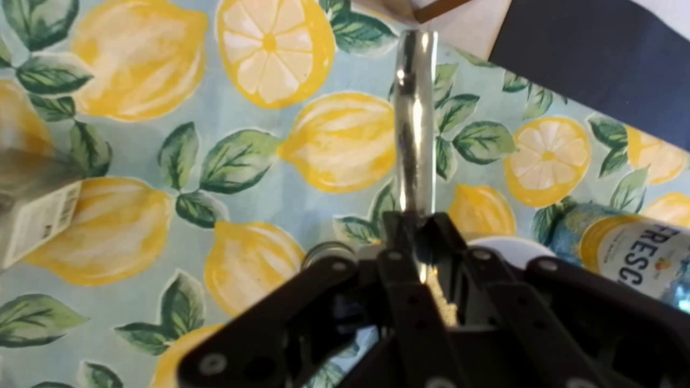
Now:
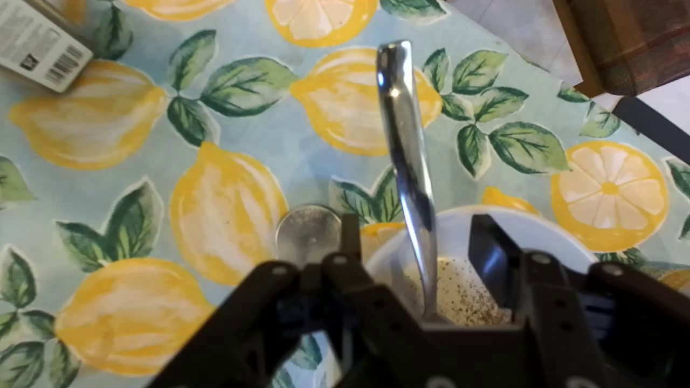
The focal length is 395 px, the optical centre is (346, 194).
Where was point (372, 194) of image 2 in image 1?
[369, 219]
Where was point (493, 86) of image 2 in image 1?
[450, 97]
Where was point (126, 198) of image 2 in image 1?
[168, 291]
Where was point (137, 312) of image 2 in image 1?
hidden
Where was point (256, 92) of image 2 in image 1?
[248, 165]
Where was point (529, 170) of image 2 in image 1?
[487, 160]
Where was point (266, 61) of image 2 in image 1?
[247, 133]
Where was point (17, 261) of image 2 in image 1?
[96, 368]
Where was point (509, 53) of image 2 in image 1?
[459, 61]
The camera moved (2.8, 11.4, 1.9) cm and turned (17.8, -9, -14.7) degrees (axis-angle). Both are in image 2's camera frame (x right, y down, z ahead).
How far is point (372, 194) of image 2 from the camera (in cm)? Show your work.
In image 1: (369, 219)
Lens distortion: small
Corrected for the turn = (369, 219) rotated by (-17.8, 9, 14.7) degrees = (412, 364)
Parallax in y = 364 - 194 = 170 px
Pixels from centre = 364 - 194 = 170 px
Depth = (focal length * move down - pixels from centre * move ahead) / parallax = (395 * 11.4 - 170 * 1.9) / 170 = (4503 - 323) / 170 = 4180 / 170 = 24.6 cm
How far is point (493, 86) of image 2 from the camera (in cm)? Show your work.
In image 1: (450, 97)
Lens distortion: small
Corrected for the turn = (450, 97) rotated by (-17.8, 9, 14.7) degrees = (524, 257)
Parallax in y = 257 - 86 = 171 px
Pixels from centre = 257 - 194 = 63 px
Depth = (focal length * move down - pixels from centre * move ahead) / parallax = (395 * 11.4 - 63 * 1.9) / 171 = (4503 - 119.7) / 171 = 4383.3 / 171 = 25.6 cm
